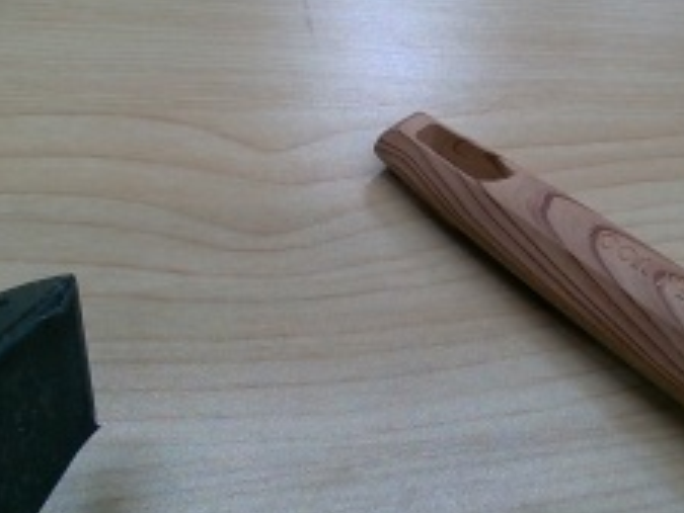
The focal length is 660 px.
Question: Say the depth of point [348, 305]. Give it in inches. A rough figure will do.
Answer: 5

Question: Estimate the distance from the camera to point [588, 326]. Give it in inches. A rough figure will do.
Answer: 5

Question: depth of point [579, 274]
Give it in inches. A rough figure will do.
Answer: 5

Question: Could you work out the distance between point [588, 326] and point [348, 305]? Give it in inches. A rough figure will do.
Answer: 2

Question: Depth of point [366, 25] from the viewer? Give it in inches. A rough figure will do.
Answer: 8

Question: Which lies at a shorter distance from the camera: point [278, 465] or point [679, 74]?
Answer: point [278, 465]

Question: How much distance separates the camera from point [463, 368]? Give it in inches. A rough figure will do.
Answer: 5

